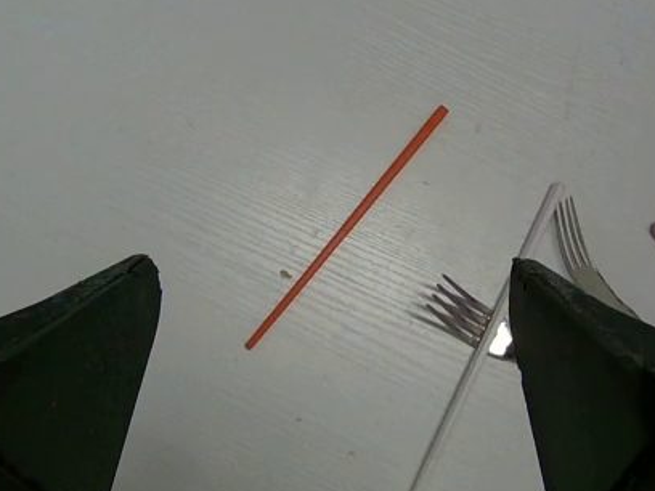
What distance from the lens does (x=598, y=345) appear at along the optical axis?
0.306 feet

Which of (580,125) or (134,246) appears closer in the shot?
(134,246)

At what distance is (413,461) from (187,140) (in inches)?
8.80

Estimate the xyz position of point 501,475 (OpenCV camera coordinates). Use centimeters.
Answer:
(9.8, 12.9, 35.9)

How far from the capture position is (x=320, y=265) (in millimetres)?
367

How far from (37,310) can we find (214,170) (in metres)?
0.268

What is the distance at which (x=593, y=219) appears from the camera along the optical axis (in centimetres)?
39.3

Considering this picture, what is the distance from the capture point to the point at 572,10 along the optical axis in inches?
16.42

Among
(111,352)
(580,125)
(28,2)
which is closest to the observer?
(111,352)

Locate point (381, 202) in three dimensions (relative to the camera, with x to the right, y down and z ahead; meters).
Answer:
(0.033, -0.026, 0.378)

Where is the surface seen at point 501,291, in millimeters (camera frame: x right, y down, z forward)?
(105, 27, 377)

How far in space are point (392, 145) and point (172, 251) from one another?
145mm

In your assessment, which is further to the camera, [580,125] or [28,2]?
[580,125]

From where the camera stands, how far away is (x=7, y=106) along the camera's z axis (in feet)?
1.192

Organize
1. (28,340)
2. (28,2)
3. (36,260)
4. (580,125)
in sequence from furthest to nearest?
(580,125), (28,2), (36,260), (28,340)

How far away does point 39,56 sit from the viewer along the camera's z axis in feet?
1.216

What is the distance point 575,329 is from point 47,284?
1.025 ft

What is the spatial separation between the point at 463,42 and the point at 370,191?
0.122m

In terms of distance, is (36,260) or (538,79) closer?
(36,260)

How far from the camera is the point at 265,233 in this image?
1.205 ft

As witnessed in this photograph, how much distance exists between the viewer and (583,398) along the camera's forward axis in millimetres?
101

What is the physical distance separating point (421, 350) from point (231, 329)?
0.355 feet

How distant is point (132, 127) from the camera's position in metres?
0.369
